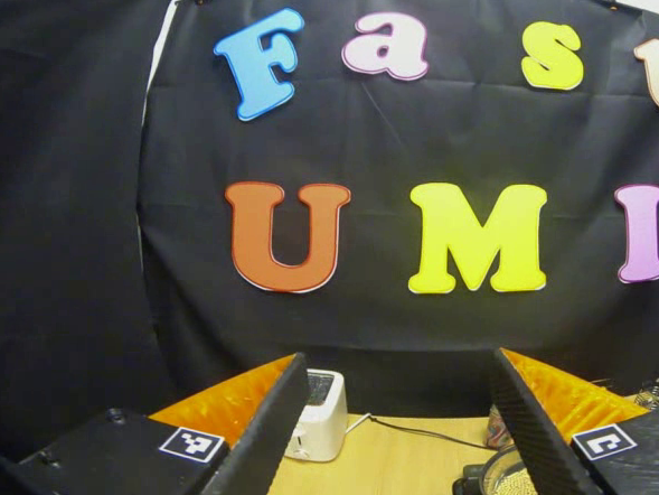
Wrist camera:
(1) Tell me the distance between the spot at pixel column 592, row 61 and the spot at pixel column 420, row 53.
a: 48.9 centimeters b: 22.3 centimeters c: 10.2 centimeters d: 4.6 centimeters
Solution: a: 48.9 centimeters
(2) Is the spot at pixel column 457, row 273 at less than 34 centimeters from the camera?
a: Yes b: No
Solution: b: No
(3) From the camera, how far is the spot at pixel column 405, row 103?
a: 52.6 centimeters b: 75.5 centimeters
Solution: b: 75.5 centimeters
